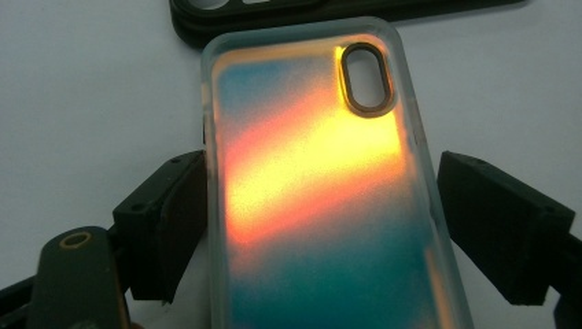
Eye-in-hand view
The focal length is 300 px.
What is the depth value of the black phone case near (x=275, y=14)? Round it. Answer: Approximately 10 centimetres.
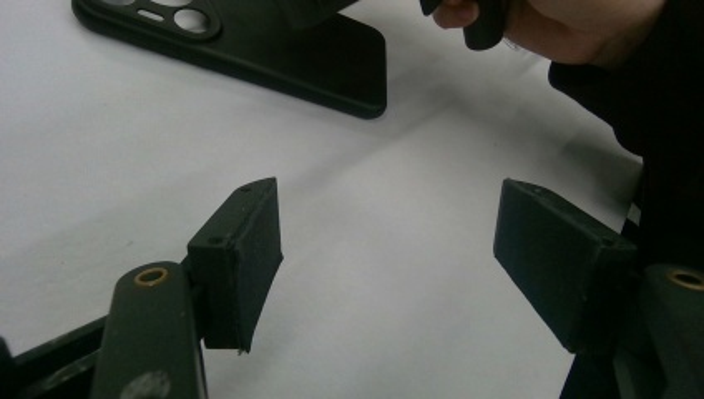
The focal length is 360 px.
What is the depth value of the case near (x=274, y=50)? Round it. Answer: Approximately 20 centimetres.
